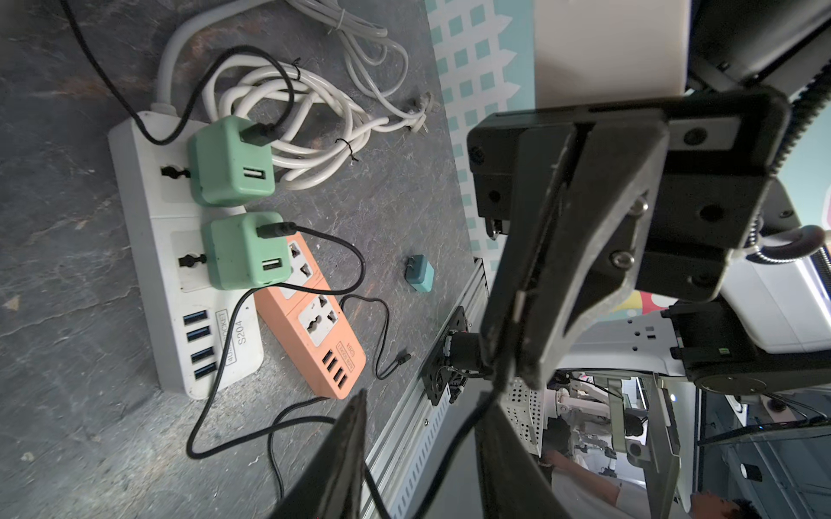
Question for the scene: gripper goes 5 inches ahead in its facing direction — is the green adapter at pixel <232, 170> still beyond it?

no

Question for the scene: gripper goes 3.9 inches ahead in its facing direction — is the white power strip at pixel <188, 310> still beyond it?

no

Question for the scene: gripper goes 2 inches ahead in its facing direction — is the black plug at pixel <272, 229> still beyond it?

yes

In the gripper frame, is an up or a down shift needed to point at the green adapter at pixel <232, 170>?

up

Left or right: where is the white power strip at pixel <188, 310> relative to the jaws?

left

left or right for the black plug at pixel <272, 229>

left

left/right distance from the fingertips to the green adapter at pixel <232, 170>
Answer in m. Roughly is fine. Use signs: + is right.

-0.10

